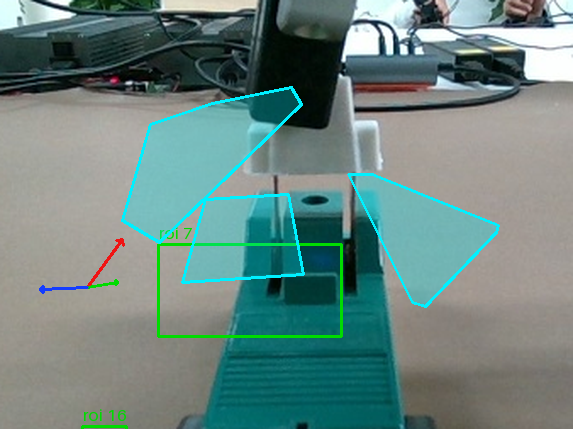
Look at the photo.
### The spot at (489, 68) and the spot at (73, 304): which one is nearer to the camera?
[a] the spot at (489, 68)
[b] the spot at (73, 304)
b

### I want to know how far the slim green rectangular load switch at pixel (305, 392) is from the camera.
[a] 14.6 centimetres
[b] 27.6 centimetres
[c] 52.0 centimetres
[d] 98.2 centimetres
a

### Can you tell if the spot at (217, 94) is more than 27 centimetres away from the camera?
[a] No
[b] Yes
b

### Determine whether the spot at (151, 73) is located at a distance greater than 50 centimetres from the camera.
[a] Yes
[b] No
a

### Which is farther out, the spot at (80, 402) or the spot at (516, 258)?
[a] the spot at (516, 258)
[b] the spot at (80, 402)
a

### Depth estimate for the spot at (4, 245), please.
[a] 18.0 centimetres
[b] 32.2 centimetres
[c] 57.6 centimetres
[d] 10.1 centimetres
b

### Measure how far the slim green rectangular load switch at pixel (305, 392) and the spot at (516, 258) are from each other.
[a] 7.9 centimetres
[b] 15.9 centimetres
b

